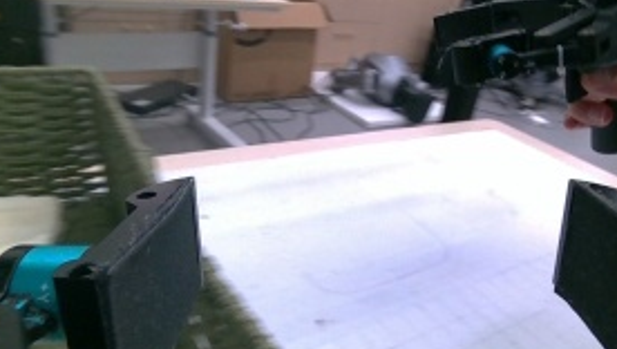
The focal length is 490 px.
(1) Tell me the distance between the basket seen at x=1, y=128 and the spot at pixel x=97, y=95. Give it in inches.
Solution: about 2.9 in
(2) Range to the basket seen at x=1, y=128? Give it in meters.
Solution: about 0.361 m
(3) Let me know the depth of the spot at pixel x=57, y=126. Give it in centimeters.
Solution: about 37.8 cm
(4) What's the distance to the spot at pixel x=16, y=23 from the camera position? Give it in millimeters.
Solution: about 2440 mm
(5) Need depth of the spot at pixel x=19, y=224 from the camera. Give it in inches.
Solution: about 14.3 in
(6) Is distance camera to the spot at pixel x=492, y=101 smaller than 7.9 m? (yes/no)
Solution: yes
